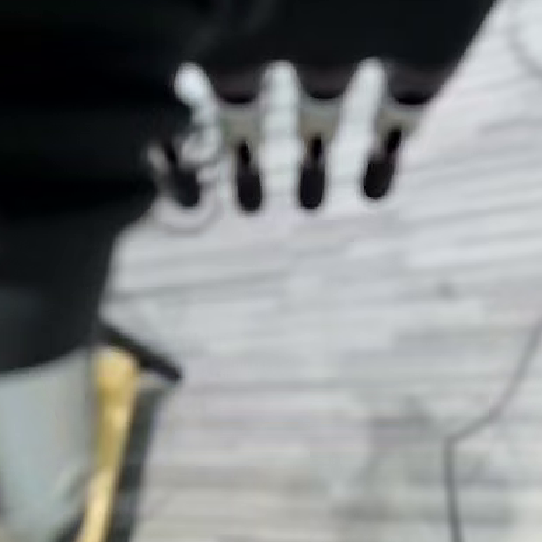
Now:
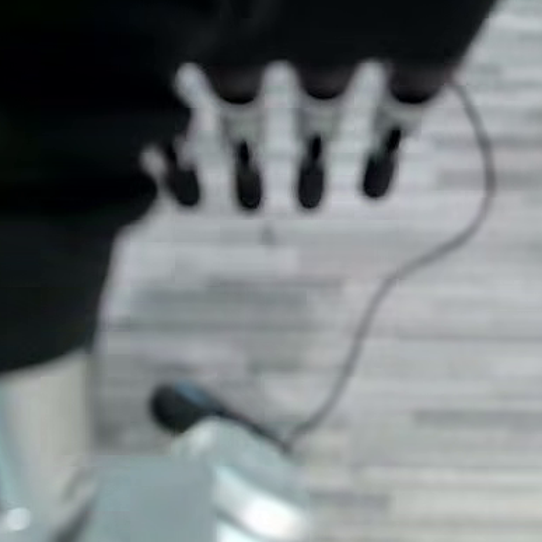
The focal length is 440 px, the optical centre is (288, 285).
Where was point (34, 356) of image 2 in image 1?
on the gripper
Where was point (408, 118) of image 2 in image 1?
on the gripper
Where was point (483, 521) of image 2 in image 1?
out of view
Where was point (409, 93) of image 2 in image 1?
on the gripper
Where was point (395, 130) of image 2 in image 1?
on the gripper
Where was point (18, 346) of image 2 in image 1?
on the gripper
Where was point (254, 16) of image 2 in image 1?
on the gripper
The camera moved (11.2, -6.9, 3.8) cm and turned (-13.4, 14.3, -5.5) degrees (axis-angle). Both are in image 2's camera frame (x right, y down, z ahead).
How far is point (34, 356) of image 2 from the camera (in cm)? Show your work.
In image 1: it moves with the camera, so can't triangulate
Estimated depth ≈ 14.2 cm
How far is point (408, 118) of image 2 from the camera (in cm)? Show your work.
In image 1: it moves with the camera, so can't triangulate
Estimated depth ≈ 12.6 cm
